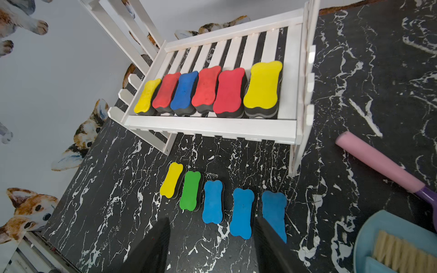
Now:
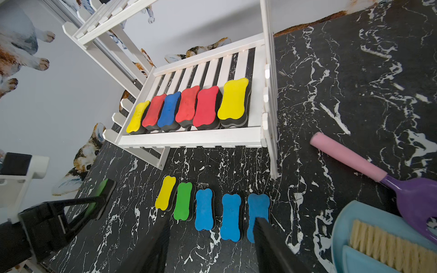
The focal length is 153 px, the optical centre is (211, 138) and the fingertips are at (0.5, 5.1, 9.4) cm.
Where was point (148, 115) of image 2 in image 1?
[159, 95]
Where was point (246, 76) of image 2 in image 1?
[276, 60]
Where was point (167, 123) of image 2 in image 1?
[181, 106]
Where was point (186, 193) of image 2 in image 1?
[194, 182]
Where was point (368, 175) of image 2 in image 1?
[401, 184]
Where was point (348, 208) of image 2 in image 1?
[375, 218]
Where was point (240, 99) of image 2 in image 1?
[271, 86]
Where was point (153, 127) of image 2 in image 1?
[165, 110]
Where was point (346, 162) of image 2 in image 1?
[376, 168]
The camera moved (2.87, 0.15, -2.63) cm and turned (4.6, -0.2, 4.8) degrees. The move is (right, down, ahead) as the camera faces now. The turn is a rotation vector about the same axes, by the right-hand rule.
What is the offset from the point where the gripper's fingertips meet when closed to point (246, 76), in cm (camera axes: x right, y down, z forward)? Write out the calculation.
Match in image 1: (276, 60)
Lens distortion: small
With the camera's turn undone = (276, 60) rotated by (-4.6, 0.2, -4.8) degrees = (268, 70)
Disparity in x = 268 - 246 = 22 px
Pixels from centre = 268 - 211 = 57 px
Depth = (focal length * move right - pixels from centre * move ahead) / disparity = (153 * 2.87 - 57 * (-2.63)) / 22 = (439.11 - (-149.91)) / 22 = 589.02 / 22 = 26.8 cm
Right of the camera ~ 6.1 cm
Down from the camera ~ -10.1 cm
From the fingertips = (right, down, depth) - fingertips = (6.1, -10.1, 26.8) - (0.5, 5.1, 9.4) = (5.6, -15.2, 17.4) cm
Between the fingers? no
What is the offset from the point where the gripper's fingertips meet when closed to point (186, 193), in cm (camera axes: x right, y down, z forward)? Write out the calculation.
Match in image 1: (194, 182)
Lens distortion: small
With the camera's turn undone = (194, 182) rotated by (-4.6, 0.2, -4.8) degrees = (198, 197)
Disparity in x = 198 - 186 = 12 px
Pixels from centre = 198 - 211 = -13 px
Depth = (focal length * move right - pixels from centre * move ahead) / disparity = (153 * 2.87 - (-13) * (-2.63)) / 12 = (439.11 - 34.19) / 12 = 404.92 / 12 = 33.7 cm
Right of the camera ~ -5.5 cm
Down from the camera ~ 11.3 cm
From the fingertips = (right, down, depth) - fingertips = (-5.5, 11.3, 33.7) - (0.5, 5.1, 9.4) = (-6.0, 6.2, 24.3) cm
Between the fingers? no
